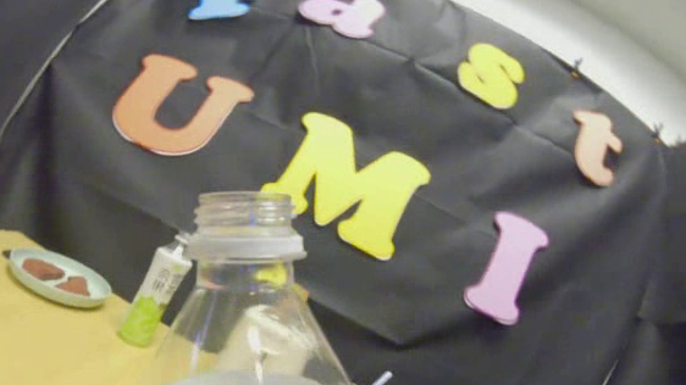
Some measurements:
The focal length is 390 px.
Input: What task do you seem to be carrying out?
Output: I seem to be handling or approaching an open clear bottle, but the exact task isn't clear.
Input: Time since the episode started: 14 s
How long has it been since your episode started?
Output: 14 seconds
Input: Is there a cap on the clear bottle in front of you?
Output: No, the bottle's neck is open.
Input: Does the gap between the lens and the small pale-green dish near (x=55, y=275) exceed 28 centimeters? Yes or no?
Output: Yes.
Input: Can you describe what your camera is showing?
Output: A clear, open-necked plastic bottle is close to the camera, with a small plate of brown pieces and a white-and-green tube on a yellowish surface to the left, and colourful cut-out letters on a black cloth behind.
